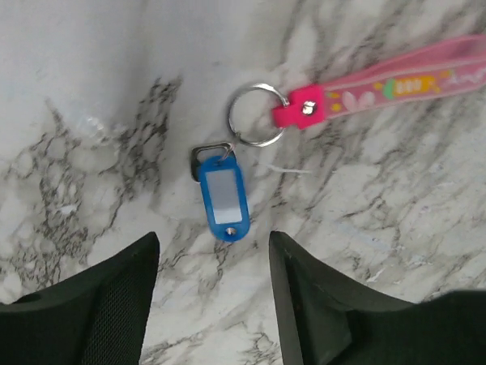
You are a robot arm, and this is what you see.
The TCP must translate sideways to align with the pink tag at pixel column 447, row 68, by 0.115 meters to the right.
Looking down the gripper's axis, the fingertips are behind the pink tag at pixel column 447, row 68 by 0.065 meters.
